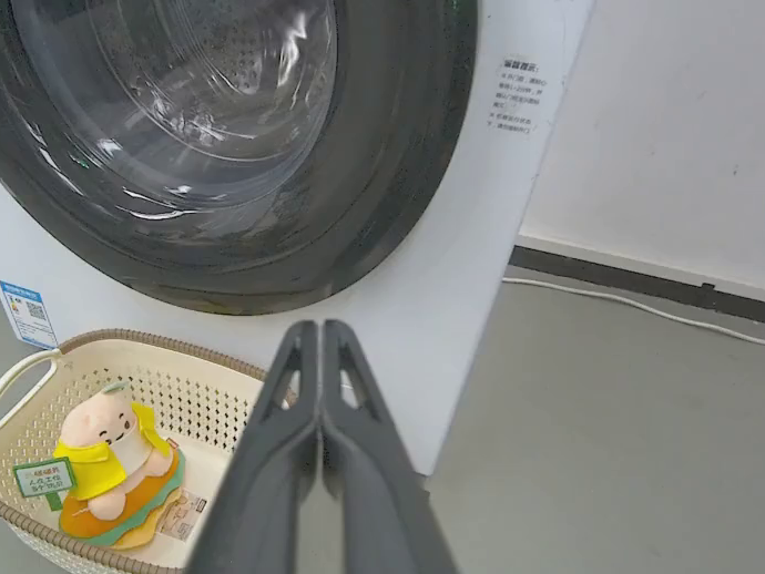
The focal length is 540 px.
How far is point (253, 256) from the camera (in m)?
0.481
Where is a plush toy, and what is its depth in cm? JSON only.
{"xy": [129, 463], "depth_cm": 54.2}
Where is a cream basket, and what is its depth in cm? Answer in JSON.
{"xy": [193, 383], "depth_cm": 63.6}
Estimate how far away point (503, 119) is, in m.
0.375
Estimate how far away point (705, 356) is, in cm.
86.8
